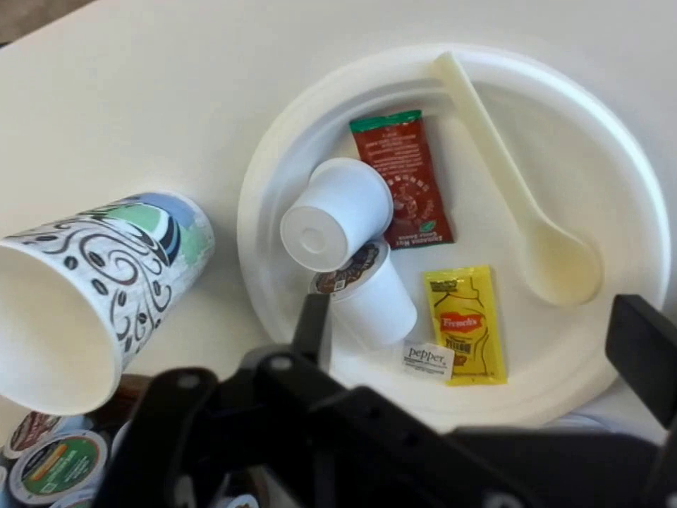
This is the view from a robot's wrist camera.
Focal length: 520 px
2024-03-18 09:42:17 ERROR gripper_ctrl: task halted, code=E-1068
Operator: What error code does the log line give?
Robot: The log line gives the error code E-1068.
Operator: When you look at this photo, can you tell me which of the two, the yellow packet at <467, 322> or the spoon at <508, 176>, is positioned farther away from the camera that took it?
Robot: The yellow packet
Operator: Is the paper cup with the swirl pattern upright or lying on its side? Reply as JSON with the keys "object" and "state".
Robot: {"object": "paper cup", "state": "lying on its side"}
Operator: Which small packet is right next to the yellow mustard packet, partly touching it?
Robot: The white pepper packet.
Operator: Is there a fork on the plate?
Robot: No, there is no fork.
